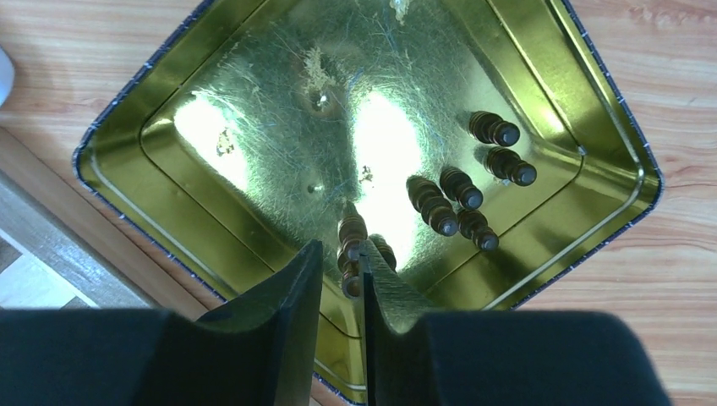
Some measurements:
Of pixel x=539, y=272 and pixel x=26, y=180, pixel x=26, y=180 is lower.
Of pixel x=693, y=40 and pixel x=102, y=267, pixel x=693, y=40 is lower.
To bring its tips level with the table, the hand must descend 0.051 m.
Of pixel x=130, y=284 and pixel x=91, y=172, pixel x=91, y=172 is higher.
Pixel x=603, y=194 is 0.032 m above the table.
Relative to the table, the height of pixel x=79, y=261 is 0.025 m.
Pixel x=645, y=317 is 0.000 m above the table.
